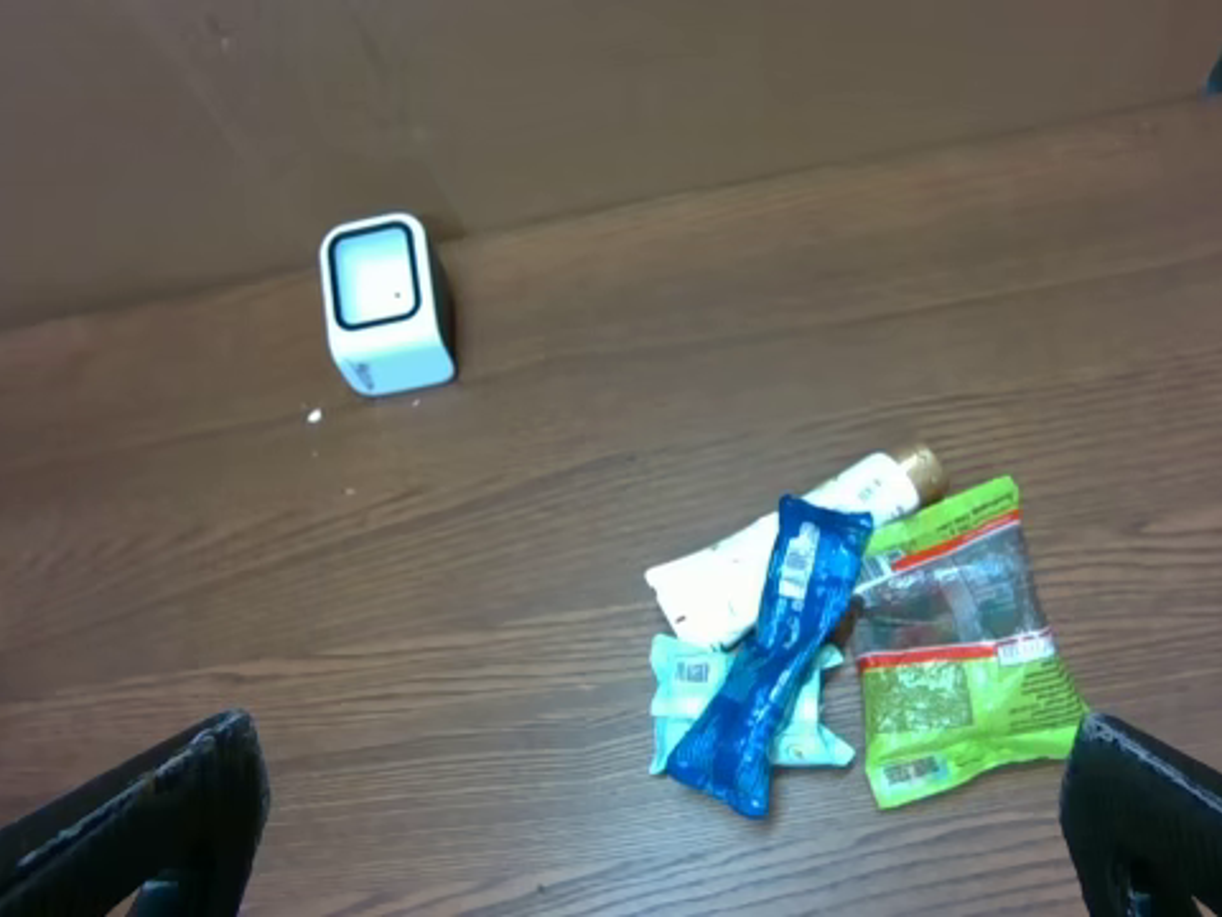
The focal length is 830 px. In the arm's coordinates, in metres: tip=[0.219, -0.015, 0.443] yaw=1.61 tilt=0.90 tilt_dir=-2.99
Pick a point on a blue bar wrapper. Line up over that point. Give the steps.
Blue bar wrapper: at (721, 755)
Spot straight below the gripper: (763, 850)
Error right in the picture ≈ -0.020 m
Error up in the picture ≈ 0.048 m
Picture right, in the arm's axes = (cos(yaw), sin(yaw)) = (cos(1.61), sin(1.61)) = (-0.039, 0.999)
Picture up, in the arm's axes = (-sin(yaw), cos(yaw)) = (-0.999, -0.039)
Move = error right · picture right + error up · picture up = -0.020 · (-0.039, 0.999) + 0.048 · (-0.999, -0.039) = (-0.047, -0.022) m
Target = tip + move = (0.219, -0.015) + (-0.047, -0.022) = (0.172, -0.037) m
Distance to move = √((-0.047)² + (-0.022)²) = 0.052 m
Lined up before the move (within 0.02 m)? 0.052 ≥ 0.02, so no
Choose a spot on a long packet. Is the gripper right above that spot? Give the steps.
Long packet: at (976, 709)
Spot straight below the gripper: (763, 850)
Error right in the picture ≈ 0.128 m
Error up in the picture ≈ 0.075 m
Picture right, in the arm's axes = (cos(yaw), sin(yaw)) = (cos(1.61), sin(1.61)) = (-0.039, 0.999)
Picture up, in the arm's axes = (-sin(yaw), cos(yaw)) = (-0.999, -0.039)
Move = error right · picture right + error up · picture up = 0.128 · (-0.039, 0.999) + 0.075 · (-0.999, -0.039) = (-0.080, 0.125) m
Target = tip + move = (0.219, -0.015) + (-0.080, 0.125) = (0.139, 0.110) m
Distance to move = √((-0.080)² + 0.125²) = 0.148 m
Lined up (within 0.02 m)? 0.148 ≥ 0.02, so no
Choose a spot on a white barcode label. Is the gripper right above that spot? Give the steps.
White barcode label: at (805, 543)
Spot straight below the gripper: (763, 850)
Error right in the picture ≈ 0.035 m
Error up in the picture ≈ 0.171 m
Picture right, in the arm's axes = (cos(yaw), sin(yaw)) = (cos(1.61), sin(1.61)) = (-0.039, 0.999)
Picture up, in the arm's axes = (-sin(yaw), cos(yaw)) = (-0.999, -0.039)
Move = error right · picture right + error up · picture up = 0.035 · (-0.039, 0.999) + 0.171 · (-0.999, -0.039) = (-0.172, 0.028) m
Target = tip + move = (0.219, -0.015) + (-0.172, 0.028) = (0.047, 0.013) m
Distance to move = √((-0.172)² + 0.028²) = 0.174 m
Lined up (within 0.02 m)? 0.174 ≥ 0.02, so no
